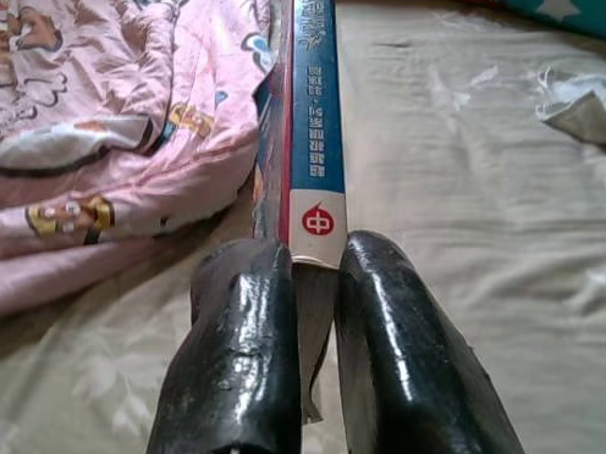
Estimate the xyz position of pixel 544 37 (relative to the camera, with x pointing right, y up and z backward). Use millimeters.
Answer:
(388, 306, -808)

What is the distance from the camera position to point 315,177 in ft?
0.347

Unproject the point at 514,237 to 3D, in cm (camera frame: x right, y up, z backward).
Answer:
(20.7, -1.0, -48.6)

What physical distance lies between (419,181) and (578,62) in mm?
396

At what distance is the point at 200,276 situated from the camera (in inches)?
3.40

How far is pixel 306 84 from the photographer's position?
4.97 inches

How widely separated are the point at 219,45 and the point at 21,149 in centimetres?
34.6

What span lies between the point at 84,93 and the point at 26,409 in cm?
44.7

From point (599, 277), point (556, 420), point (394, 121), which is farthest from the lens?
point (394, 121)

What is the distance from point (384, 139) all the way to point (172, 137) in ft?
0.829

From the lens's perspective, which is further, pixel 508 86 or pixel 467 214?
pixel 508 86

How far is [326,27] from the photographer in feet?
0.482

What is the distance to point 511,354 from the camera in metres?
0.382

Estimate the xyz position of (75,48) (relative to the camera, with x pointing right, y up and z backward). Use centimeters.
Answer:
(-35.1, 27.5, -74.5)

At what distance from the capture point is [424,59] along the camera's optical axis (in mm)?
767

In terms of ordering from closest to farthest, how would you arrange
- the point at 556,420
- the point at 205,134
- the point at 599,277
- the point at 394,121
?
the point at 556,420 < the point at 599,277 < the point at 205,134 < the point at 394,121

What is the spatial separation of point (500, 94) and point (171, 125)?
0.451 m

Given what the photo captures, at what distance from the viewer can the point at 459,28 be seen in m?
0.839

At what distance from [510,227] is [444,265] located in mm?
95

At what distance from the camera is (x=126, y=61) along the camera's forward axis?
70.8 centimetres

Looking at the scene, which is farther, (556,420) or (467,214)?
(467,214)

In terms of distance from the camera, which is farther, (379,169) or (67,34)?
(67,34)

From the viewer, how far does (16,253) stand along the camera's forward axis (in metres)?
0.402
